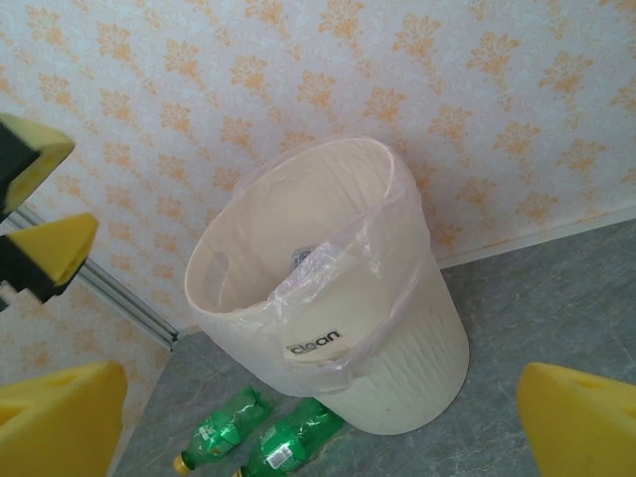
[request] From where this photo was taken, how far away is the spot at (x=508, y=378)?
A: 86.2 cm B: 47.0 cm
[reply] B
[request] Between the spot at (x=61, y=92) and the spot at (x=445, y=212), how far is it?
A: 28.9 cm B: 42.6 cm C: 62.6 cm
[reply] C
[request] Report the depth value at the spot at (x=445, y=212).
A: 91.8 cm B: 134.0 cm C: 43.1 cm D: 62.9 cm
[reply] D
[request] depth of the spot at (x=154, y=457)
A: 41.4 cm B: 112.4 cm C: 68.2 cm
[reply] C
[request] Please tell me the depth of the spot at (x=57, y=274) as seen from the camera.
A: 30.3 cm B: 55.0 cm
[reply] A
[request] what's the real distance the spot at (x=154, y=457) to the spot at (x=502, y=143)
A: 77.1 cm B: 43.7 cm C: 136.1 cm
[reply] A
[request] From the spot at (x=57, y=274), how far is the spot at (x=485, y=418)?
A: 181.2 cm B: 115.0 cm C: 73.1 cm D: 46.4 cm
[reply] D
